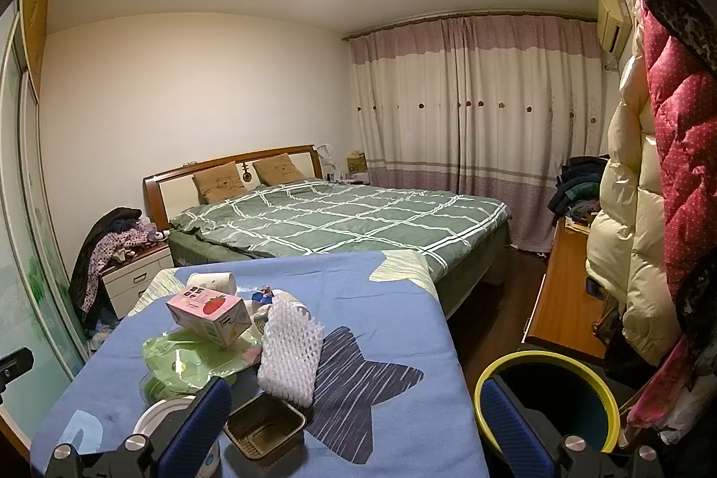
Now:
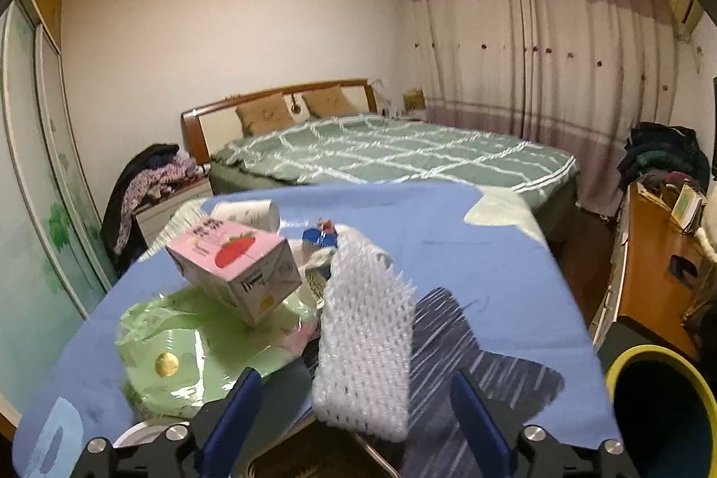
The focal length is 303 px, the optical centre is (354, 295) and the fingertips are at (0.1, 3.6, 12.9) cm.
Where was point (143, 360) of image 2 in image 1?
[163, 366]
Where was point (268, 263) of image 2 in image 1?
[232, 312]
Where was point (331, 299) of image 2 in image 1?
[268, 331]
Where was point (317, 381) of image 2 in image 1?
[260, 371]
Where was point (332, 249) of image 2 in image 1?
[269, 305]
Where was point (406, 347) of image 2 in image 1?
[315, 359]
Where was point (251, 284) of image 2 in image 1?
[224, 323]
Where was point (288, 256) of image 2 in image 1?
[244, 309]
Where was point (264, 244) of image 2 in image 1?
[230, 302]
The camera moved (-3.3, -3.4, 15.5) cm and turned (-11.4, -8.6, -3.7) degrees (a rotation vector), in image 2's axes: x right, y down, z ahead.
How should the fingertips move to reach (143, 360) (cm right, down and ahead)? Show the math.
Same point in image 1: (163, 366)
Lens distortion: too large to triangulate
Depth ~ 14.8 cm
Right of the camera ~ -12.8 cm
Down from the camera ~ 4.0 cm
From the fingertips = (right, down, depth) - fingertips = (-12.8, 4.0, 14.8) - (0.1, 3.6, 12.9) = (-12.9, 0.4, 1.9) cm
If I closed now, would that point be between the fingertips? no
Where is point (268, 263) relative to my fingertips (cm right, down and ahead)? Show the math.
Same point in image 1: (232, 312)
Lens distortion: too large to triangulate
Depth ~ 17.5 cm
Right of the camera ~ -5.2 cm
Down from the camera ~ -1.9 cm
From the fingertips = (right, down, depth) - fingertips = (-5.2, -1.9, 17.5) - (0.1, 3.6, 12.9) = (-5.3, -5.5, 4.6) cm
If I closed now, would that point be between the fingertips? no
